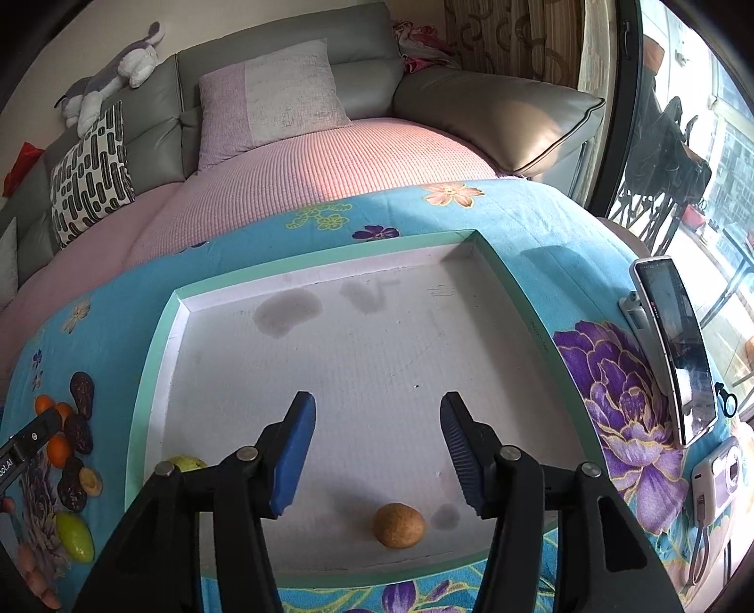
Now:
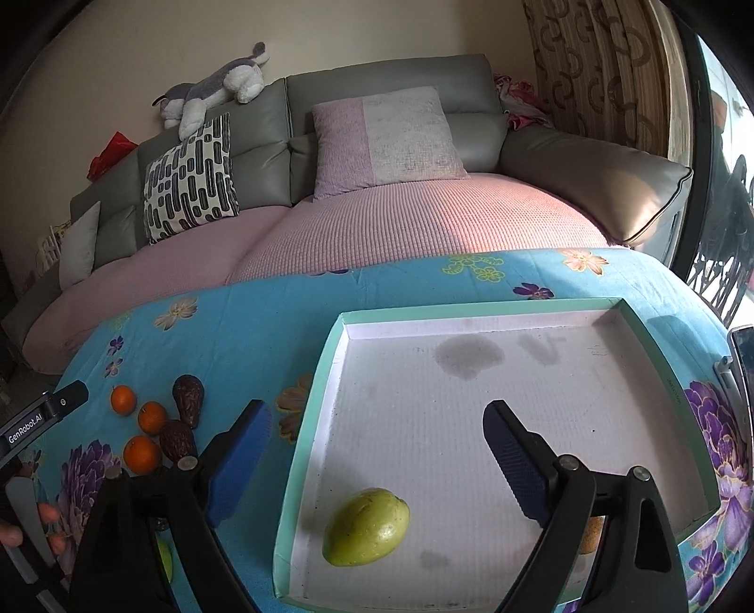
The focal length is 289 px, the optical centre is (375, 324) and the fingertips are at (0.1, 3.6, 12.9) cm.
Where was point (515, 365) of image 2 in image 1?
[332, 316]
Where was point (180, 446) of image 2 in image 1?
[76, 435]
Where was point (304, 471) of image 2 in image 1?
[143, 441]
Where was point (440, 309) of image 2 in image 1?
[263, 268]
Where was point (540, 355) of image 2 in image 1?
[363, 303]
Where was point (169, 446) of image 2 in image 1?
[70, 437]
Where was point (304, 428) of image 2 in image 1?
[138, 403]
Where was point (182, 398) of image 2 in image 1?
[76, 393]
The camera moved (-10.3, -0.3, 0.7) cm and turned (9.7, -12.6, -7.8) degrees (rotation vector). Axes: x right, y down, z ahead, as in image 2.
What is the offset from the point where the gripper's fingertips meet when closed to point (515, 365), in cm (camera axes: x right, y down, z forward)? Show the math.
Match in image 1: (332, 316)
Lens distortion: too large to triangulate
Depth by eye ~ 22.1 cm
Right of the camera ~ 11.8 cm
Down from the camera ~ 3.4 cm
Offset = (right, down, depth) - fingertips = (11.8, 3.4, 22.1) - (0.1, 3.6, 12.9) = (11.7, -0.2, 9.2) cm
Between the fingers? no
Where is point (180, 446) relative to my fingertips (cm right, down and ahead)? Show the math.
Match in image 1: (76, 435)
Lens distortion: too large to triangulate
Depth by eye ~ 18.1 cm
Right of the camera ~ -15.9 cm
Down from the camera ~ 9.9 cm
Offset = (right, down, depth) - fingertips = (-15.9, 9.9, 18.1) - (0.1, 3.6, 12.9) = (-16.0, 6.3, 5.2) cm
Between the fingers? no
